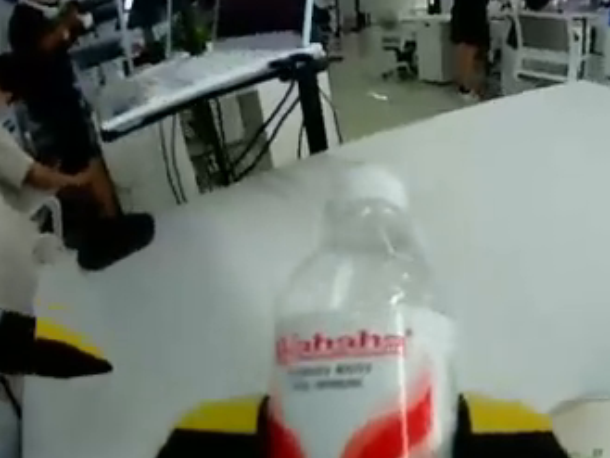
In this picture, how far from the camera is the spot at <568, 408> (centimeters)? Close to 12.1 cm.
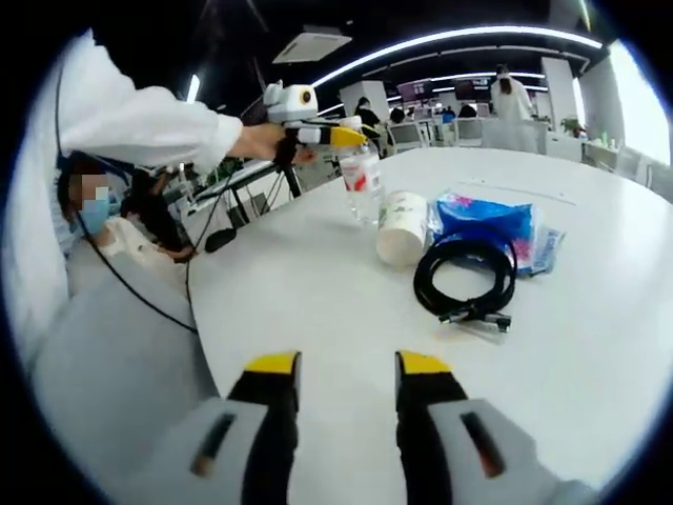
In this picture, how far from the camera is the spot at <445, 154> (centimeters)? Close to 78.9 cm.
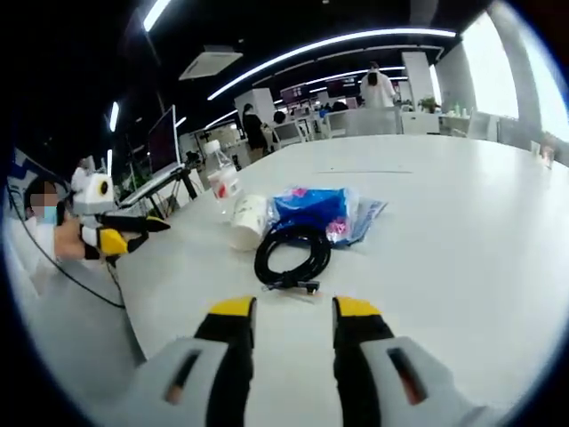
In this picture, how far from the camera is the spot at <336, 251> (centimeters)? Close to 23.8 cm.
